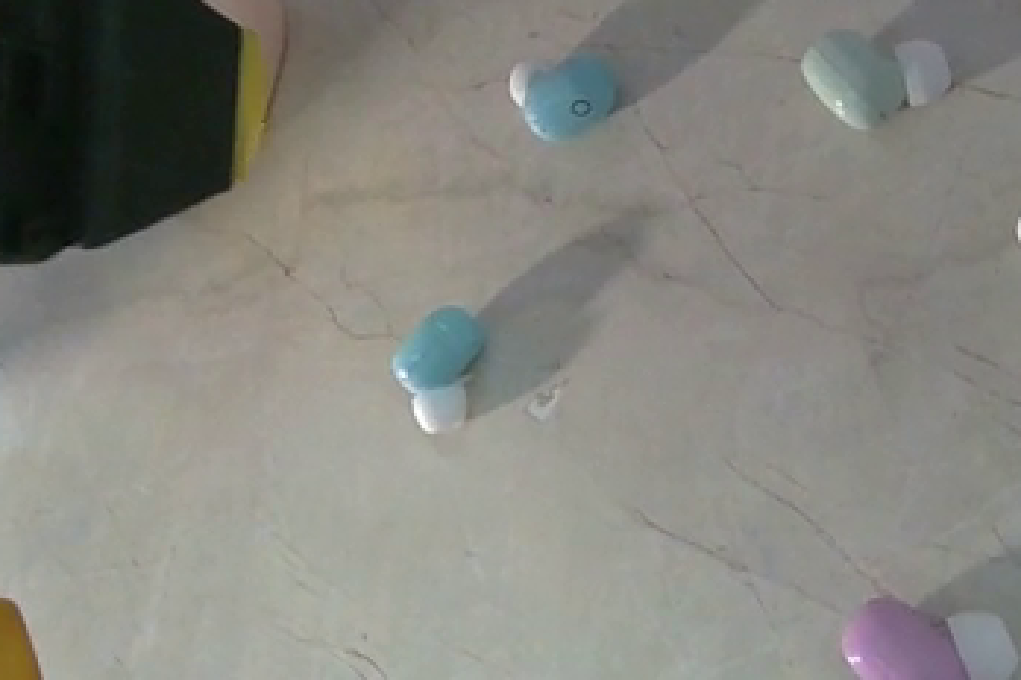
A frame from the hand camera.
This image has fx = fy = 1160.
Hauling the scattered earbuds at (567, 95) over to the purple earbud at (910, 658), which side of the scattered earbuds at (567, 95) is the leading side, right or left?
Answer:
Right.
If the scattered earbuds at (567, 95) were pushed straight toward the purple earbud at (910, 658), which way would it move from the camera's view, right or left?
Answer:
Right.
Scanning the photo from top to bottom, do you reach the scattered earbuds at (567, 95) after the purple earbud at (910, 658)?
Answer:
No.
